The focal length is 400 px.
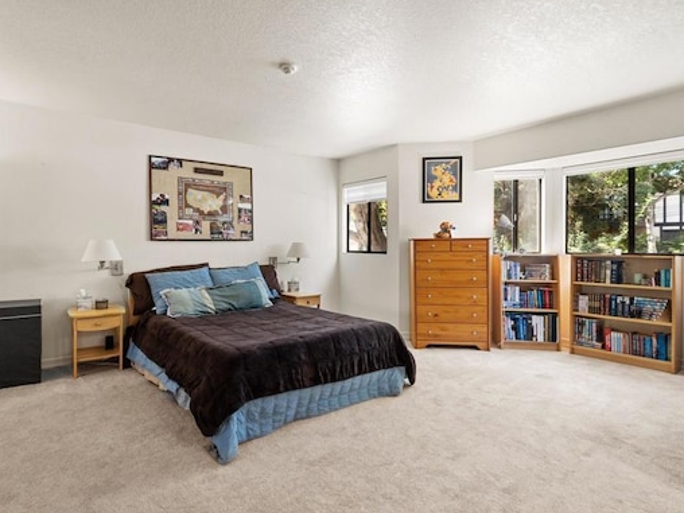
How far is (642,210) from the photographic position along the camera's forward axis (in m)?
4.67

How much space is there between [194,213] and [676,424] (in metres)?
4.74

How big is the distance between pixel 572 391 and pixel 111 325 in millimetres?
4207

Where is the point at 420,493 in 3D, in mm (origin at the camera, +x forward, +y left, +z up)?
(1996, -385, -1185)

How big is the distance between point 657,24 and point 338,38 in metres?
1.91

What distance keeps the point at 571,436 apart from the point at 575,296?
8.49ft

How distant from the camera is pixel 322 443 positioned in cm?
246

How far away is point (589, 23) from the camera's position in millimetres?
2544

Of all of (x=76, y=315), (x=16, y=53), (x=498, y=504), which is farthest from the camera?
(x=76, y=315)

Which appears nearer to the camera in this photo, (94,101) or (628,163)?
(94,101)

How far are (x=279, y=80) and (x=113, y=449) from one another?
2888 mm

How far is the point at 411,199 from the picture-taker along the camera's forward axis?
5351mm

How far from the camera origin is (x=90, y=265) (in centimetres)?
395

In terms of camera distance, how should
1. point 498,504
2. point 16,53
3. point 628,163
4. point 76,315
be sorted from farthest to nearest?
point 628,163, point 76,315, point 16,53, point 498,504

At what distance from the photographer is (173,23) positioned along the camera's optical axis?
7.66 feet

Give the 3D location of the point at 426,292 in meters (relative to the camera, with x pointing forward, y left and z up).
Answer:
(4.94, -1.01, -0.45)

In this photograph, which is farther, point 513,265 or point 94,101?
point 513,265

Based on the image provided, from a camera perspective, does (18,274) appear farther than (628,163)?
No

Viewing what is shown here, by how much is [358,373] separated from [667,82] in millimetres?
3449

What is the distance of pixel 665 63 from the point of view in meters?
3.15

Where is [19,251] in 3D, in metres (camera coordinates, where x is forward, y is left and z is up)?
(3.55, 3.11, 0.05)

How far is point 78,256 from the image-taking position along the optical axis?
388cm

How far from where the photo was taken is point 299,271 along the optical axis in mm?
5720
